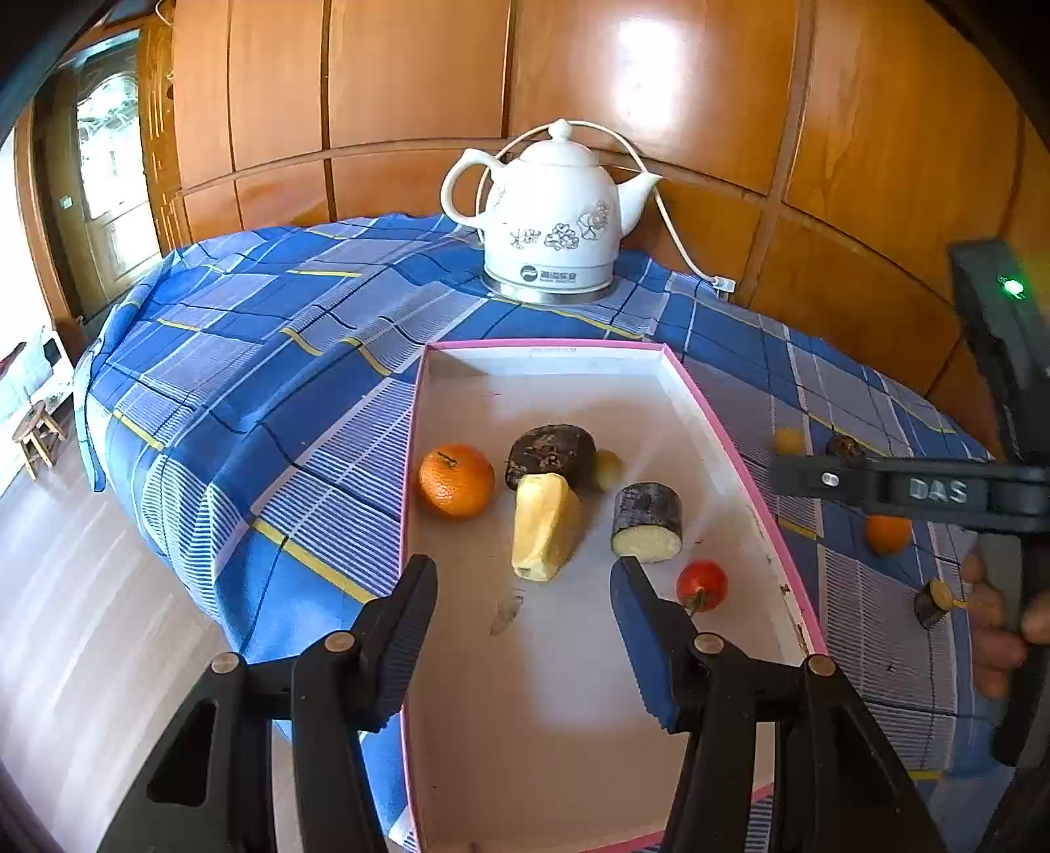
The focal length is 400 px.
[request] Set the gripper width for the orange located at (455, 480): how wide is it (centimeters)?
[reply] Looks like 4.0 cm.
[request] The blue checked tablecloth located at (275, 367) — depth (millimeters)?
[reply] It's about 296 mm away.
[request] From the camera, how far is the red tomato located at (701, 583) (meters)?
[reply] Roughly 0.170 m from the viewpoint.
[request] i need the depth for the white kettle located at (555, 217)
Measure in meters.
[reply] Maybe 0.337 m.
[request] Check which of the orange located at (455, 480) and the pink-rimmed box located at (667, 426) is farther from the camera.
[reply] I'd go with the pink-rimmed box.
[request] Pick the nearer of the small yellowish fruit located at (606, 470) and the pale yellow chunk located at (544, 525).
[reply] It's the pale yellow chunk.
